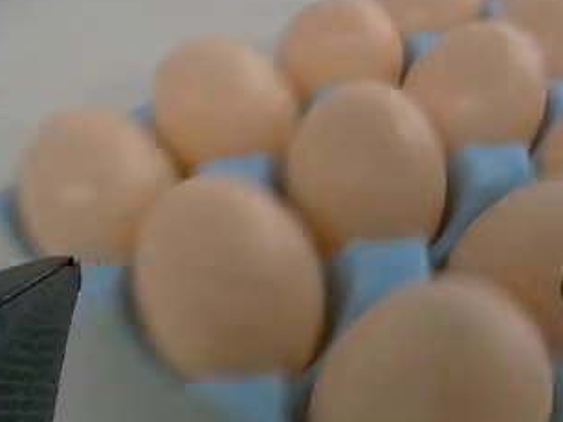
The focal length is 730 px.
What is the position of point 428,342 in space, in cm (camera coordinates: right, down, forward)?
(2.2, 2.0, 11.0)

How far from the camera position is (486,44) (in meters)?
0.19

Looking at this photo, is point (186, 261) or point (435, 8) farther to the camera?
point (435, 8)

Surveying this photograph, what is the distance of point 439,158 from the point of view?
6.54 inches

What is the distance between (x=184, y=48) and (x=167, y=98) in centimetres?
1.5

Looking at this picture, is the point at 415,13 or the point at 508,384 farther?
the point at 415,13

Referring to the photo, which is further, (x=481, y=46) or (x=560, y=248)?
(x=481, y=46)

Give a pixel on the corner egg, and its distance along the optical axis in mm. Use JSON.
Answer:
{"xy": [431, 399], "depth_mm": 108}

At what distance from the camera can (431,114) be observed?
0.621ft

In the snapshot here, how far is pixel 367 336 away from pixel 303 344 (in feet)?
0.07

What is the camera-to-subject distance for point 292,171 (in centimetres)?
16.8

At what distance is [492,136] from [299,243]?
2.76 inches

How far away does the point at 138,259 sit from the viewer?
0.491 ft

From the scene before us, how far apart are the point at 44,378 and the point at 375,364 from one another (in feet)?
0.17

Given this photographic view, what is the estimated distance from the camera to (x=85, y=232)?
168 mm

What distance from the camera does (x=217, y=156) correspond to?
184mm

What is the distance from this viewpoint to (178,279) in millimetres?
138

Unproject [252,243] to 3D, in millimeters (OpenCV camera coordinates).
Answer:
(-6, 6, 137)
